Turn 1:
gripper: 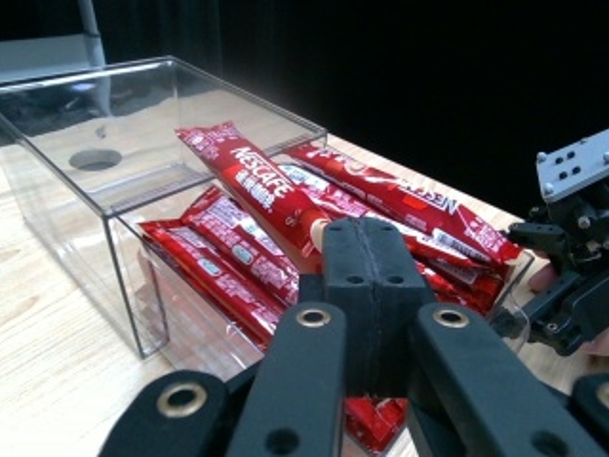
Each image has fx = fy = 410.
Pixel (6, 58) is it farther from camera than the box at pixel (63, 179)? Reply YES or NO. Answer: YES
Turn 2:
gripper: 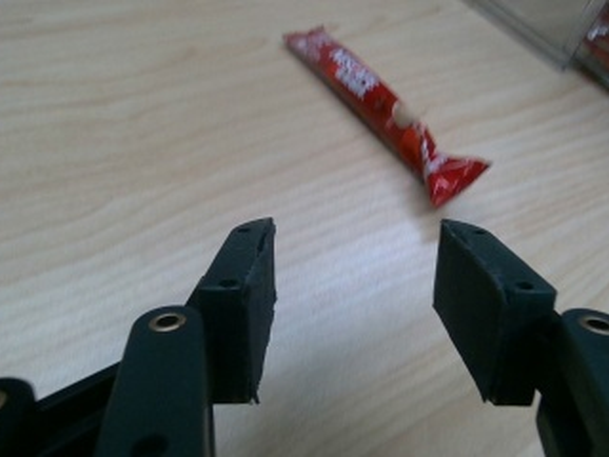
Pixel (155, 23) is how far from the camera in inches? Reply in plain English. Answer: The z-distance from the camera to pixel (155, 23) is 9.5 inches.
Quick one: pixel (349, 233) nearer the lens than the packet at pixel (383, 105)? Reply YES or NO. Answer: YES
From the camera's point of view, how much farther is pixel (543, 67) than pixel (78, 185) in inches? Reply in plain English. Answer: From the camera, pixel (543, 67) is more distant than pixel (78, 185) by 3.2 inches.
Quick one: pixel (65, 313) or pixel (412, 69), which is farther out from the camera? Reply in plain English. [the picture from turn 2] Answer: Of pixel (412, 69) and pixel (65, 313), the camera is farther from pixel (412, 69).
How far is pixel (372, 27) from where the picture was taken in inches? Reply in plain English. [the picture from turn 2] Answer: The distance between the lens and pixel (372, 27) is 10.2 inches.
